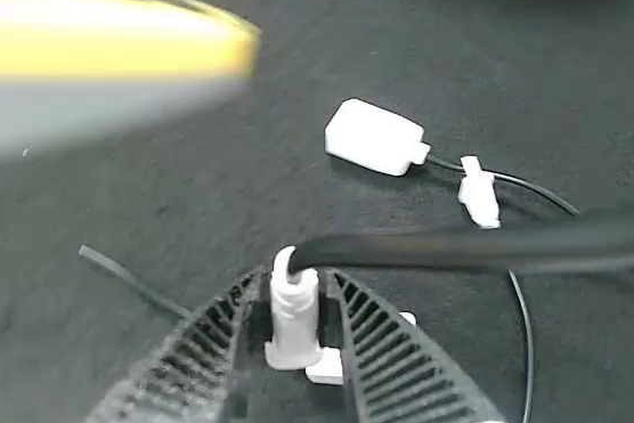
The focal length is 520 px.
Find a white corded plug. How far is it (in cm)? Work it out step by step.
Location: (366, 135)
Opposite edges: (329, 121), (424, 157)
Apparent size = √((424 - 329)² + (157 - 121)²) = 102 px
Real size ≈ 5.9 cm
Distance from the camera = focal length · real size / apparent size = 520 · 5.9 / 102 = 30.1 cm
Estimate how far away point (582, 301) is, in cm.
25.5
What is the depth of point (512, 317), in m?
0.252
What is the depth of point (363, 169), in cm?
30.5
